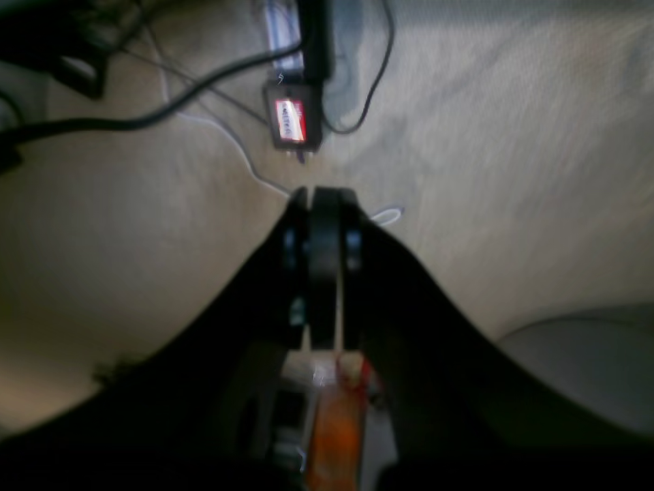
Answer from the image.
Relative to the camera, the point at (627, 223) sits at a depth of 22.4 cm.
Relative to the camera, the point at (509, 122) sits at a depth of 20.0 cm.
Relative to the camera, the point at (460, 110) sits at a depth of 20.0 cm.
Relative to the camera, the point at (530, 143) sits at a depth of 20.5 cm.
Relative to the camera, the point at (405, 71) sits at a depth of 19.3 cm.
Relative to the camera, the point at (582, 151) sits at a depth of 20.2 cm.
